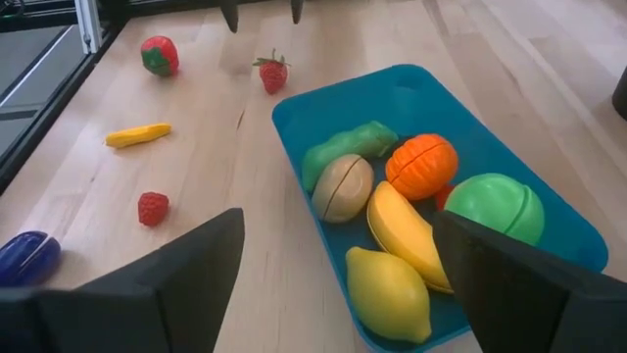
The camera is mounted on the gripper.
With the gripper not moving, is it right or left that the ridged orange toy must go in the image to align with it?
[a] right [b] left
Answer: b
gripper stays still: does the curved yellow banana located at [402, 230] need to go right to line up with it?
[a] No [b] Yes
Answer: a
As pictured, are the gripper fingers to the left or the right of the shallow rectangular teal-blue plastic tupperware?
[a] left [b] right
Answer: a
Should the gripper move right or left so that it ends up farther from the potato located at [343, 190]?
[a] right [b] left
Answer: b
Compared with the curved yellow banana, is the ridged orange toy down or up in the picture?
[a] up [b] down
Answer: a
